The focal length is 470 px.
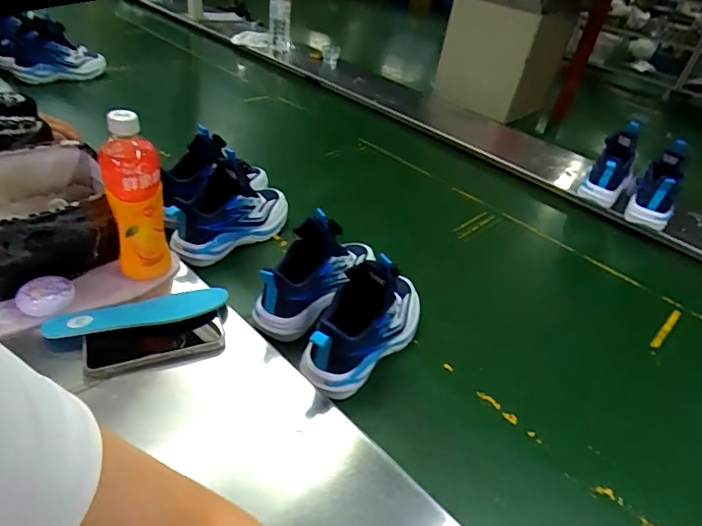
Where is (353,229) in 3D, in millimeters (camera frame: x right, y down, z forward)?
(5, -75, 1070)

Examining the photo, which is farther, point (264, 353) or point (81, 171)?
point (81, 171)

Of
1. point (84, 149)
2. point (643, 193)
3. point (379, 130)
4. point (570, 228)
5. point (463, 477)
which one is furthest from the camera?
point (379, 130)

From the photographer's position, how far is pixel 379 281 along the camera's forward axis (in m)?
0.58

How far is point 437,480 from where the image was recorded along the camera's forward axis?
20.84 inches

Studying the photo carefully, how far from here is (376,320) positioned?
551 mm

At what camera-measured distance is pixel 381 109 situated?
1.17 meters

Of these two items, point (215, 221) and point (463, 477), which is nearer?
point (463, 477)

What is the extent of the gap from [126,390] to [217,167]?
0.35 metres

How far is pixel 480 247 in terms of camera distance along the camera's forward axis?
114.5 cm

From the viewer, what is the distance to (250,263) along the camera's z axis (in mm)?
746

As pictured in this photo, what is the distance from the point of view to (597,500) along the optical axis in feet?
1.68

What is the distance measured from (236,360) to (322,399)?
0.14m

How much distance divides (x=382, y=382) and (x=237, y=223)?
1.093 ft

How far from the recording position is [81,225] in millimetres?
574

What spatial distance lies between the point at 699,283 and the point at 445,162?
23.72 inches

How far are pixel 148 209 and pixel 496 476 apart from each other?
0.51m

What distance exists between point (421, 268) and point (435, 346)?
519 mm

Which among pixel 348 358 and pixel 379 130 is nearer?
pixel 348 358

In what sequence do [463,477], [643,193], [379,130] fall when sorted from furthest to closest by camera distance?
[379,130] > [643,193] > [463,477]

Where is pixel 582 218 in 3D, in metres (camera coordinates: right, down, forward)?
(0.496, -0.095, 1.014)

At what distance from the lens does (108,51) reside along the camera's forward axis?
1624 millimetres

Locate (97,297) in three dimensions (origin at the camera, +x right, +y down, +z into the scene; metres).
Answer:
(-0.321, 0.044, 0.600)
